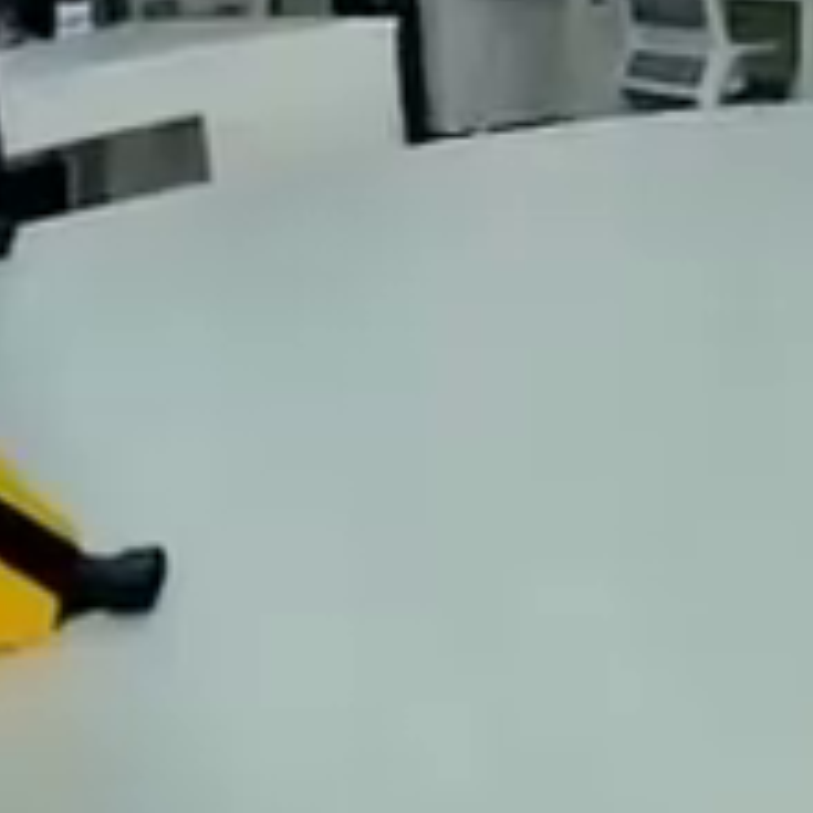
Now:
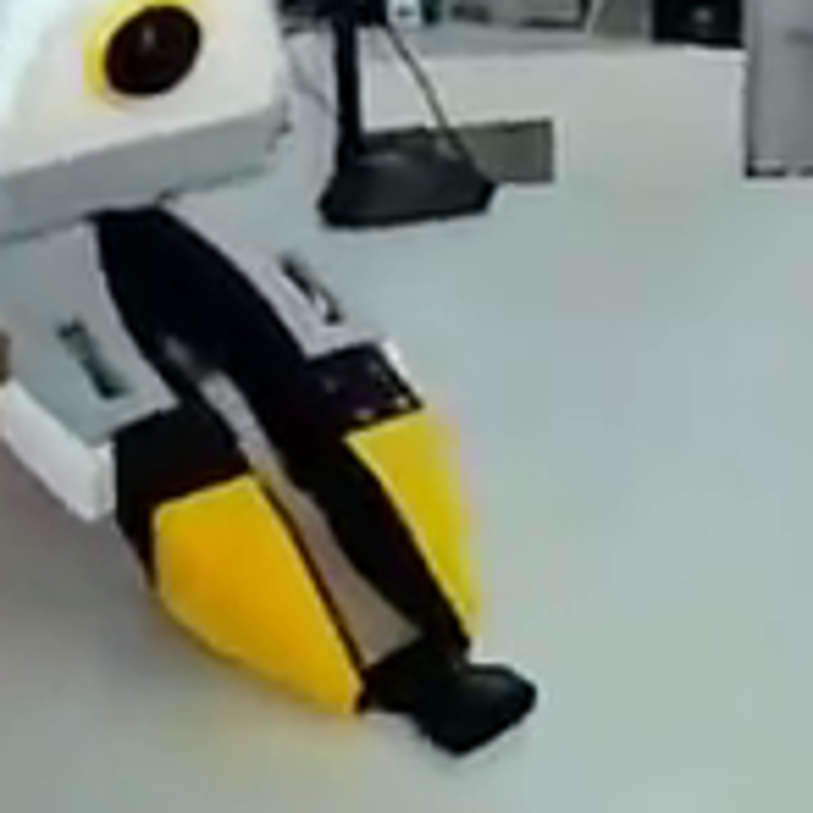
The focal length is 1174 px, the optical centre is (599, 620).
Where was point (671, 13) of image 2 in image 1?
out of view
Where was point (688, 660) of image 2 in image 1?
out of view
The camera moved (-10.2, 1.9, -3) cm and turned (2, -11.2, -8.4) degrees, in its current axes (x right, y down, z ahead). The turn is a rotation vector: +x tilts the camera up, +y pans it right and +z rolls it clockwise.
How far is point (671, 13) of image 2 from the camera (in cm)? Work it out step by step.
In image 1: out of view, so can't triangulate
Estimated depth: about 458.3 cm
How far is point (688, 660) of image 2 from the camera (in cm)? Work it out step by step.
In image 1: out of view, so can't triangulate
Estimated depth: about 23.4 cm
